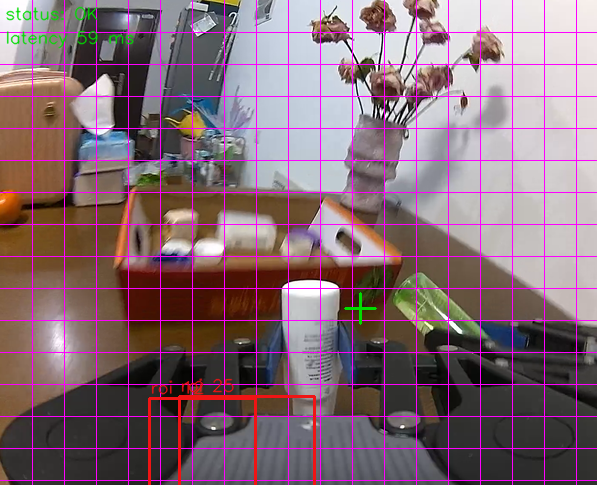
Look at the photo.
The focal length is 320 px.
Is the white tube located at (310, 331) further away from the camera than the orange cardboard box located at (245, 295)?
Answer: nope
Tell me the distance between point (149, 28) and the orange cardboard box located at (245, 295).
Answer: about 4.77 meters
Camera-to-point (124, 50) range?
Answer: about 3.35 meters
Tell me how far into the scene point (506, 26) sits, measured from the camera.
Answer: about 0.55 meters
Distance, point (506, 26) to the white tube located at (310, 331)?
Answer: about 0.90 meters
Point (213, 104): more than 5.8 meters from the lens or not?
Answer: nope
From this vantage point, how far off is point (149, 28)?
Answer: about 3.36 meters
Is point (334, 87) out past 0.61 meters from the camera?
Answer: yep
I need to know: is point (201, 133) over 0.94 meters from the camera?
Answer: yep
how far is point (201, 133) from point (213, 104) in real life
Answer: about 0.76 meters
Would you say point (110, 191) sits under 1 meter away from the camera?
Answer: yep
